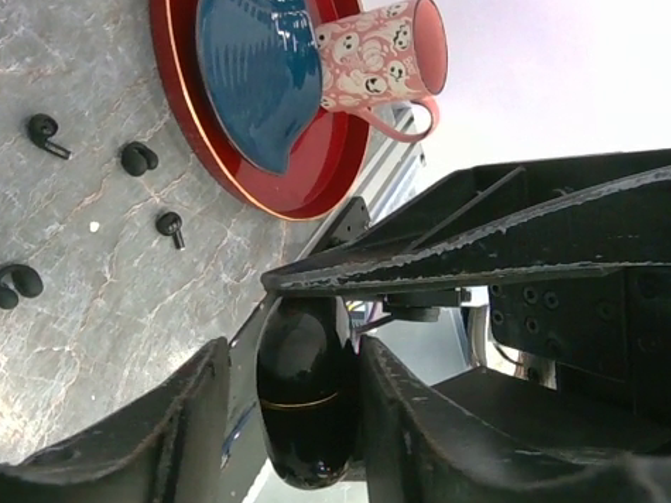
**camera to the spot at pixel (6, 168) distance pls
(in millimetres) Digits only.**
297

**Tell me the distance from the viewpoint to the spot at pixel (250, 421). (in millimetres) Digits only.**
471

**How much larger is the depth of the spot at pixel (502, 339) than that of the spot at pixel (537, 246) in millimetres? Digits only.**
62

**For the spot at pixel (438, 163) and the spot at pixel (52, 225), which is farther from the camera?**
spot at pixel (438, 163)

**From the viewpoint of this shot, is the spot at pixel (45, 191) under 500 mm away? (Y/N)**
Y

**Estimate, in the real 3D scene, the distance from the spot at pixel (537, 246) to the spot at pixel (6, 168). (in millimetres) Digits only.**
289

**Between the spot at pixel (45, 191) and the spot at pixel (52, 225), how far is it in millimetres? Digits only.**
20

